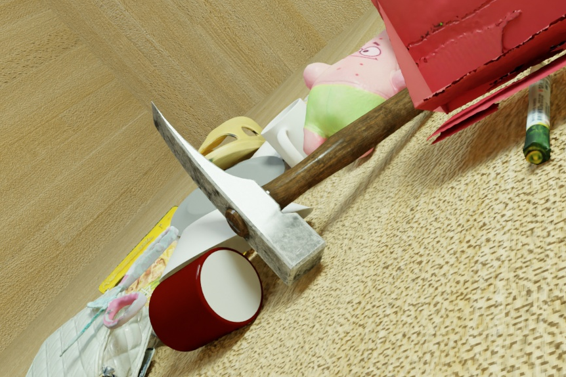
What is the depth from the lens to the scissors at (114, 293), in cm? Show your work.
Opposite edges: (178, 234), (61, 352)
Actual span across the line of sight ≈ 17.3 cm
Span in pixels = √((178 − 61)² + (352 − 234)²) = 166 px
Focal length ≈ 600 px
Distance = focal length × actual span ÷ span in pixels = 600 × 17.3 ÷ 166 = 62.5 cm
